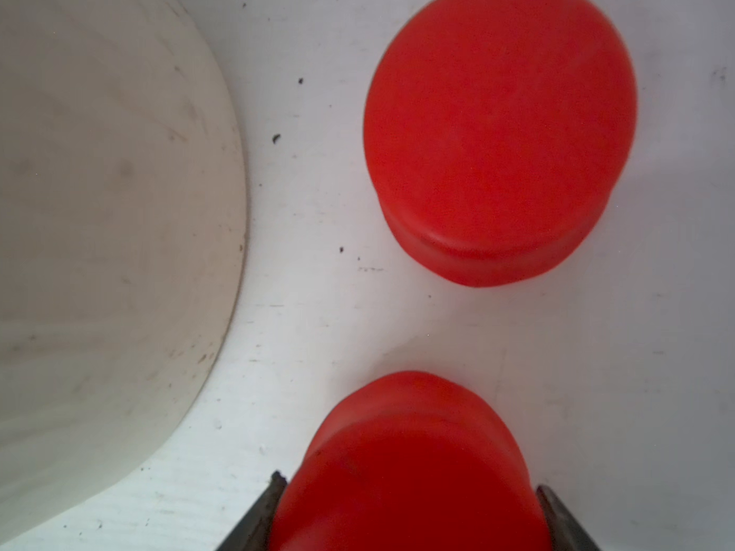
aligned with the red cap at [500, 103] within 4 cm? No.
Along the line the hand is pointing, how far ahead of the fingertips does the red cap at [500, 103] lie? Approximately 3.1 cm.
